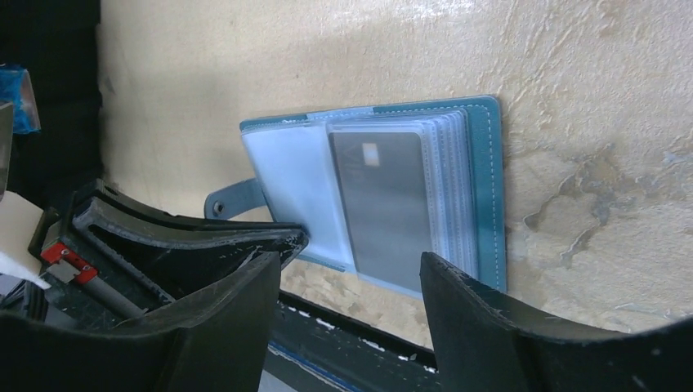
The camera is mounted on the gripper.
Is it the case that the surface at (659, 313) lies farther from the camera than the surface at (64, 346)?
Yes
Judging by depth only, is the surface at (328, 208) nearer to the viewer than the surface at (191, 135)?
Yes
Quick one: depth of the surface at (245, 362), in inches? No need to be exact. Don't use digits.
Four inches
Tell me the distance between the camera and the surface at (433, 202). (Unit: inches) No need to be exact. Don't use digits.
Six inches
